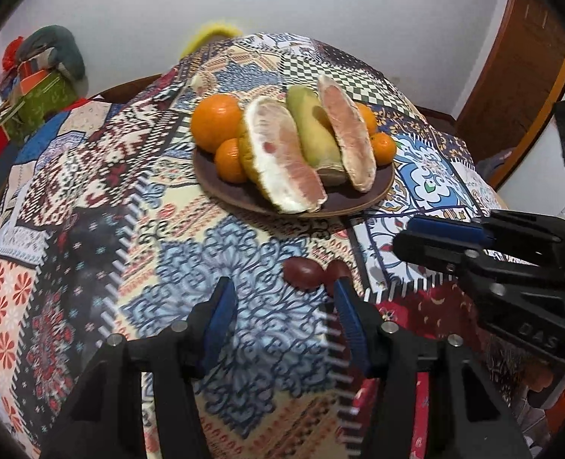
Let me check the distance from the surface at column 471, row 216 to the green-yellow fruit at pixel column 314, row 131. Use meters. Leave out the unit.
0.193
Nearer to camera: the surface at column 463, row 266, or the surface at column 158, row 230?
surface at column 463, row 266
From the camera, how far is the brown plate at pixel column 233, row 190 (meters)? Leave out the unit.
0.177
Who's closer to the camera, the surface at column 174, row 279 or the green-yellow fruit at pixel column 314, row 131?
surface at column 174, row 279
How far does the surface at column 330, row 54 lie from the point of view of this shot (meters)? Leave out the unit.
0.447
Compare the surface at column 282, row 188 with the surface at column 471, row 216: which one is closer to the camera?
surface at column 282, row 188
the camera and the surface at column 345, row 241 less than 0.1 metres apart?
No
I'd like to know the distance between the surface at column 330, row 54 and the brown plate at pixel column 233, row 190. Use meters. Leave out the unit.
0.511
